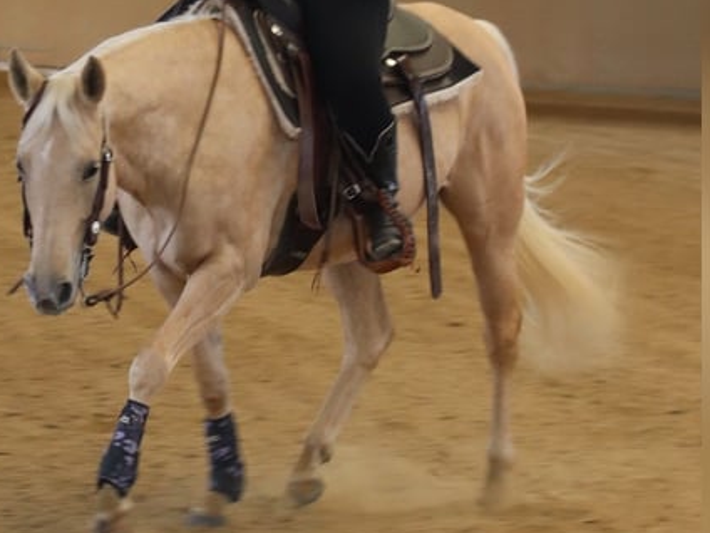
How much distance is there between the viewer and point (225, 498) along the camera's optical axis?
10292 mm

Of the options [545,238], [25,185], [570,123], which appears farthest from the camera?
[570,123]

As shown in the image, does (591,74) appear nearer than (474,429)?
No

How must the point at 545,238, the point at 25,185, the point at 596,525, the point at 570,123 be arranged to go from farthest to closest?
the point at 570,123 → the point at 545,238 → the point at 596,525 → the point at 25,185

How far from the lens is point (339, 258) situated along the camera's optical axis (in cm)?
1082

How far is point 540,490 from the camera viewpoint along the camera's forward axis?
11.3m

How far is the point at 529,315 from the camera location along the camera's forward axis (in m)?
12.7

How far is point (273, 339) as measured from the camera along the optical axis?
15369 mm

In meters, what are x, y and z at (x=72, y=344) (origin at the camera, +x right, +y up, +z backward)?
(-1.29, -0.36, -14.83)

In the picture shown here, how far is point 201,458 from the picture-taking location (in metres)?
12.0

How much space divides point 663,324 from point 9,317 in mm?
3292

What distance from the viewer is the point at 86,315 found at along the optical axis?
15908 millimetres

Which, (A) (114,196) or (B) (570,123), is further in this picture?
(B) (570,123)

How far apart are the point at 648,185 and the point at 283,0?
12366 mm

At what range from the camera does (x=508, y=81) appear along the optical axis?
11.8 m

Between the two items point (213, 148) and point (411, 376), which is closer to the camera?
point (213, 148)

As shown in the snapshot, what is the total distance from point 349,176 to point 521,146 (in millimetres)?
1755

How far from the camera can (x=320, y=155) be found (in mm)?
10145

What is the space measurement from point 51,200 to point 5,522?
5.77 feet

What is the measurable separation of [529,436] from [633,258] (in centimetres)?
610

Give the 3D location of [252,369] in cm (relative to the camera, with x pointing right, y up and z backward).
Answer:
(-46, -46, -1449)

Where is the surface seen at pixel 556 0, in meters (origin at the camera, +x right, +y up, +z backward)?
(1.81, 2.38, -29.19)

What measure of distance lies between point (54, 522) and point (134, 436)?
1.01 m
